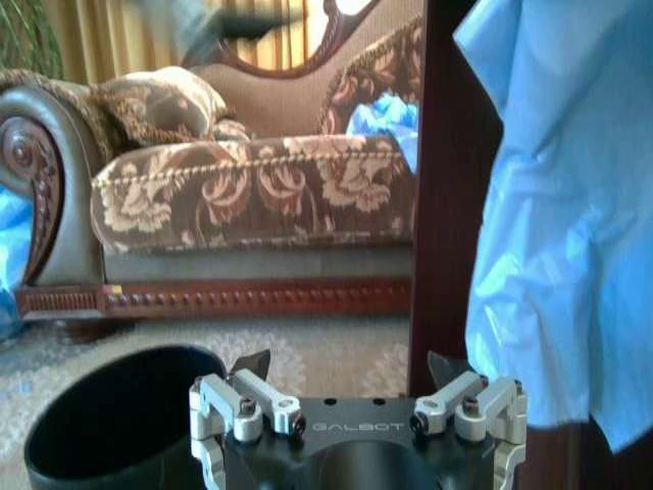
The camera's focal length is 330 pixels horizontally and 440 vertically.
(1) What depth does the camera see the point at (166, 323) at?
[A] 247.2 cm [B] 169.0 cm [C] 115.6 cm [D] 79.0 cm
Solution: C
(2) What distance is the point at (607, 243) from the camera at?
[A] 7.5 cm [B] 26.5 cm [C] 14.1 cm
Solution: B
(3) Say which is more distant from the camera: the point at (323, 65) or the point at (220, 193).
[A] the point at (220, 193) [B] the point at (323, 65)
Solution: B
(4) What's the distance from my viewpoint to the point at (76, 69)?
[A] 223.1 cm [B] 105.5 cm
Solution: A
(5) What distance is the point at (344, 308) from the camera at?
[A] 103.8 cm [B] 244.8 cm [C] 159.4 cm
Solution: A
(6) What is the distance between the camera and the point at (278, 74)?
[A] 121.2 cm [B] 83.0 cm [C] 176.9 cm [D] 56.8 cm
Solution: C
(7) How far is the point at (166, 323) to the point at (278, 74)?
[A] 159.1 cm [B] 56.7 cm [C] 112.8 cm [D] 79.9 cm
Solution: C
